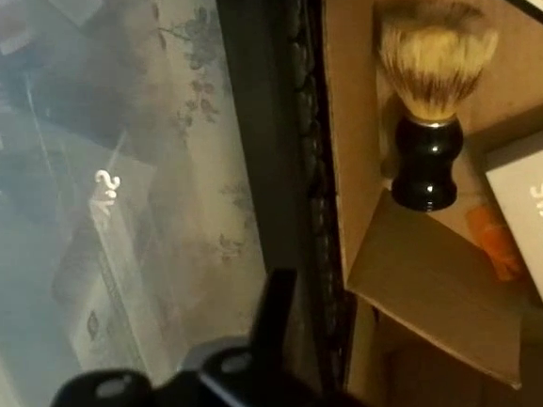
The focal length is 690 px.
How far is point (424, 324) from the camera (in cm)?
34.3
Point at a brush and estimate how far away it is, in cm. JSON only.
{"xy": [439, 37], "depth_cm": 32.4}
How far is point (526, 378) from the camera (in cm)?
41.9
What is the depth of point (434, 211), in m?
0.412
